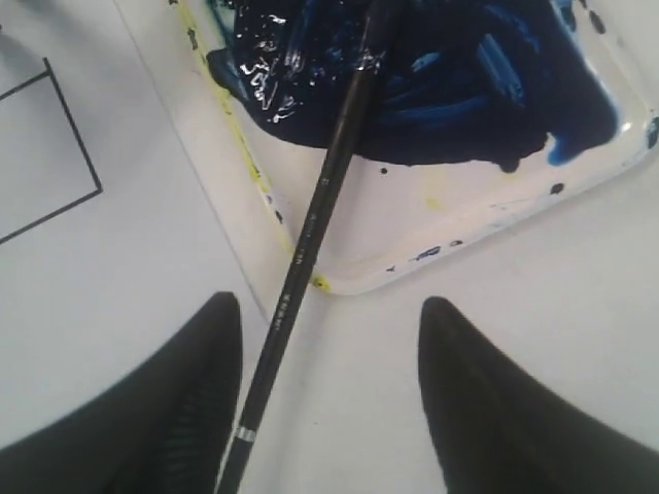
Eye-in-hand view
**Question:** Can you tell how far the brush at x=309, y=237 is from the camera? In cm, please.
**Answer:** Around 26.7 centimeters

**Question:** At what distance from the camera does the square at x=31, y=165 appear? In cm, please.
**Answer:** Around 30.6 centimeters

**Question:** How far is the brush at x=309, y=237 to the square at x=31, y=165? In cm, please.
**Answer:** Around 17.7 centimeters

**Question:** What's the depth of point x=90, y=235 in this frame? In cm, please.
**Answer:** Around 29.1 centimeters

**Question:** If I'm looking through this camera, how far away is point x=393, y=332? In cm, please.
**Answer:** Around 25.9 centimeters

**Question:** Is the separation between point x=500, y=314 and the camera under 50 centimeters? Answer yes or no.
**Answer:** Yes

